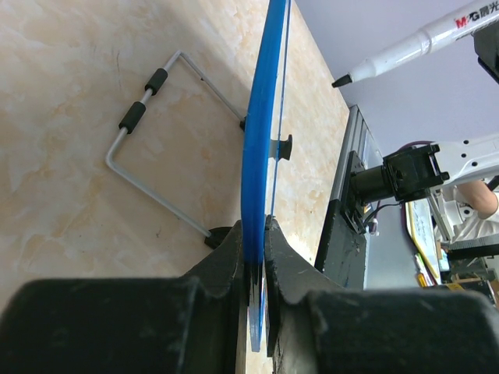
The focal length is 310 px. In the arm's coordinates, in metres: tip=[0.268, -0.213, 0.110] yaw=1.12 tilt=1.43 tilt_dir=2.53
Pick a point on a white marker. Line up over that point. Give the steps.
White marker: at (461, 22)
Where the gripper would land: (144, 260)
Gap right in the picture ~ -0.008 m (measured in the arm's xy plane; from this camera angle, the point appears right of the landing spot)
Gap up in the picture ~ 0.048 m
Picture right, in the arm's axes = (cos(yaw), sin(yaw)) = (cos(1.12), sin(1.12)) = (0.436, 0.900)
Picture up, in the arm's axes = (-sin(yaw), cos(yaw)) = (-0.900, 0.436)
Move = gap right * picture right + gap up * picture up = -0.008 * (0.436, 0.900) + 0.048 * (-0.900, 0.436) = (-0.047, 0.014) m
Goal = tip + move = (0.268, -0.213) + (-0.047, 0.014) = (0.221, -0.199) m
Distance to move = sqrt((-0.047)**2 + 0.014**2) = 0.049 m
Lined up before the move (within 0.02 m)? 0.049 >= 0.02, so no
